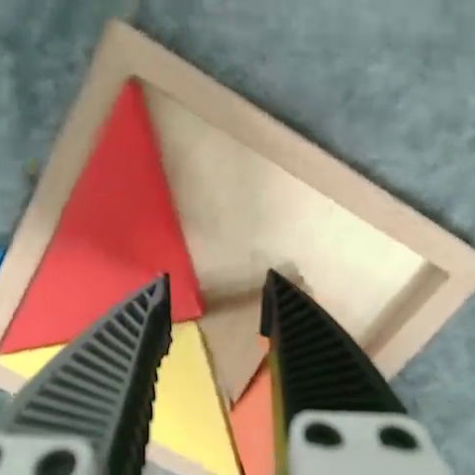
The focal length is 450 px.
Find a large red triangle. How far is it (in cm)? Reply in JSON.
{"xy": [115, 238], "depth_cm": 12.4}
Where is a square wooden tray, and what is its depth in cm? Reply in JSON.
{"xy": [329, 168], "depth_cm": 11.7}
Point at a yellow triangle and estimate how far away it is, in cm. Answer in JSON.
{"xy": [184, 387], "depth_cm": 14.2}
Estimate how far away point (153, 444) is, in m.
0.153
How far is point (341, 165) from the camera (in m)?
0.116
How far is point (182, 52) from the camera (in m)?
0.111
